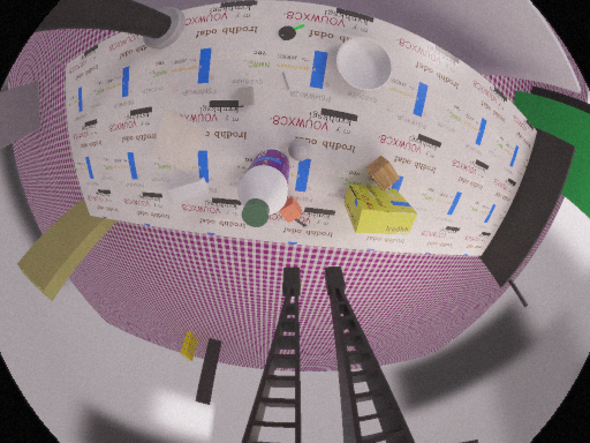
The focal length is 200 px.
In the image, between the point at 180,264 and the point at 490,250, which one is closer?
the point at 490,250

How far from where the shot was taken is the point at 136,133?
30.9 centimetres

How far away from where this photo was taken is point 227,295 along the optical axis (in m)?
1.81

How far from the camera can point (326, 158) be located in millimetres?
356

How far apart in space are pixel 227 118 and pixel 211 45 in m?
0.15

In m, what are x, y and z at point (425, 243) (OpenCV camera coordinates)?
(0.365, 0.063, 0.475)

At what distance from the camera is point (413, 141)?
32.7cm

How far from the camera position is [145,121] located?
0.977 feet

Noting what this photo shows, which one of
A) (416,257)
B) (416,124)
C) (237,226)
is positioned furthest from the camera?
(416,257)

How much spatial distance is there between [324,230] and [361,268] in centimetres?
127.6

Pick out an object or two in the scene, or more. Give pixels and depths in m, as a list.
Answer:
- bottle (264, 186): 0.231 m
- ball (300, 149): 0.309 m
- key (288, 31): 0.223 m
- block (383, 172): 0.325 m
- box (378, 210): 0.303 m
- cube (290, 210): 0.383 m

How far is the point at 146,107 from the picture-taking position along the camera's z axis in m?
0.28

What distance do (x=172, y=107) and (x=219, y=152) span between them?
138 mm

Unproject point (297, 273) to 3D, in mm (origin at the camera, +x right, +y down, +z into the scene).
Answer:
(2, 28, 106)

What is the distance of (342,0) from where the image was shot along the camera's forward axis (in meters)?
0.33

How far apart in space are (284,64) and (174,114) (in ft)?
0.73

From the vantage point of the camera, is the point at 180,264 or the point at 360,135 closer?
the point at 360,135

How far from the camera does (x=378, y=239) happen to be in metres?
0.46
